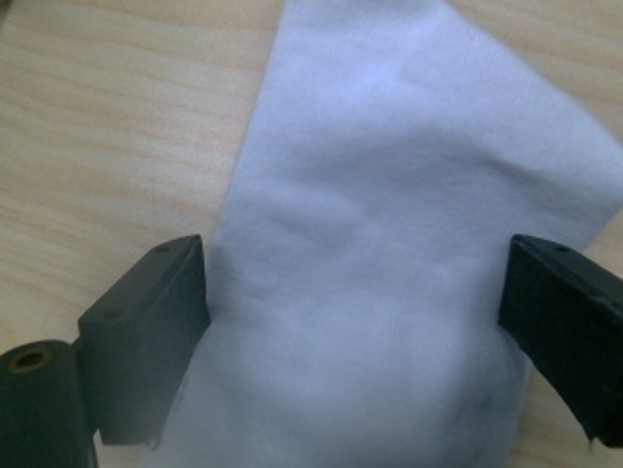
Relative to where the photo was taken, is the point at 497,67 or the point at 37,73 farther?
the point at 37,73

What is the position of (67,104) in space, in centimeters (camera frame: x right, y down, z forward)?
(-6.5, -3.5, 11.3)

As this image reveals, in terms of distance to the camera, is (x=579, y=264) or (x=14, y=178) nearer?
(x=579, y=264)

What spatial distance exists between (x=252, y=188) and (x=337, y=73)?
0.031 m

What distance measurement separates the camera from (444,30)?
0.293 ft

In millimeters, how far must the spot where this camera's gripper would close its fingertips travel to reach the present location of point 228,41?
66

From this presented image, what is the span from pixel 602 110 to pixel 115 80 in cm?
12.9

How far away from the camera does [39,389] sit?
55 mm

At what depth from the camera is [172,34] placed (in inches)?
4.47

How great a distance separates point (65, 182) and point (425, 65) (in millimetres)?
95

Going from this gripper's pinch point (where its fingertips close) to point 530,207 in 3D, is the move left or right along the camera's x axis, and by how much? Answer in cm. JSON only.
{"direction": "right", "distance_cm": 3.7}

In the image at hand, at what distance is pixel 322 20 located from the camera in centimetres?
9.2

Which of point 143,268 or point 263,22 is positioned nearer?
point 143,268

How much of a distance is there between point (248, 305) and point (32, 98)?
0.083 m

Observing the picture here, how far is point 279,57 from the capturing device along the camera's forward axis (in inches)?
4.26

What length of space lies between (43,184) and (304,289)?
3.01 inches

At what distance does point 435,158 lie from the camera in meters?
0.089

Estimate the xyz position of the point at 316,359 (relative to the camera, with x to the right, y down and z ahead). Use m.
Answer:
(0.001, 0.027, 0.092)

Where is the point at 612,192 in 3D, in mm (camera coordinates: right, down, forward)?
(63, -9, 87)

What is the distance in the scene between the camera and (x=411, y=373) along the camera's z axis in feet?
0.297

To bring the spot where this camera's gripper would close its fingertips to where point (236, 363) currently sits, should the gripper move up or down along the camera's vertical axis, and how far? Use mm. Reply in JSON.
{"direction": "down", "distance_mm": 22}

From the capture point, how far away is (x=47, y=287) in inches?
4.37

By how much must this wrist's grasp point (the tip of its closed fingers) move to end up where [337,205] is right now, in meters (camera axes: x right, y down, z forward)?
(-0.004, -0.012, -0.020)

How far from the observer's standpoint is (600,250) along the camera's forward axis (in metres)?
0.106

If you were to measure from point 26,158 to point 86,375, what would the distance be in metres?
0.077
